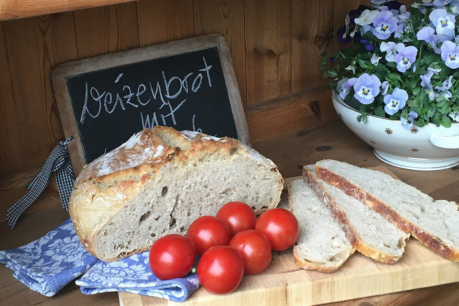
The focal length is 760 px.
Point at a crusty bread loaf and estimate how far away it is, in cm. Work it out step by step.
Location: (165, 188)
Edges: (70, 213), (269, 160)
Apparent size = √((269 - 70)² + (213 - 160)²) = 206 px
True size ≈ 21.1 cm
Depth = focal length · true size / apparent size = 760 · 21.1 / 206 = 77.8 cm
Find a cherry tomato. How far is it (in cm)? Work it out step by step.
Location: (220, 269)
Edges: (212, 292), (229, 246)
Apparent size = √((229 - 212)² + (292 - 246)²) = 49 px
True size ≈ 4.5 cm
Depth = focal length · true size / apparent size = 760 · 4.5 / 49 = 69.8 cm
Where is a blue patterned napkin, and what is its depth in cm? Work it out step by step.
Location: (135, 279)
Edges: (84, 274), (198, 286)
Apparent size = √((198 - 84)² + (286 - 274)²) = 115 px
True size ≈ 10.9 cm
Depth = focal length · true size / apparent size = 760 · 10.9 / 115 = 72.0 cm
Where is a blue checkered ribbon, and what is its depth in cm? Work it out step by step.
Location: (43, 179)
Edges: (9, 224), (71, 137)
Apparent size = √((71 - 9)² + (224 - 137)²) = 107 px
True size ≈ 12.0 cm
Depth = focal length · true size / apparent size = 760 · 12.0 / 107 = 85.2 cm
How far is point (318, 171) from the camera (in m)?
0.880
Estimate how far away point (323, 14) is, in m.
1.029
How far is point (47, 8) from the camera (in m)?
0.634
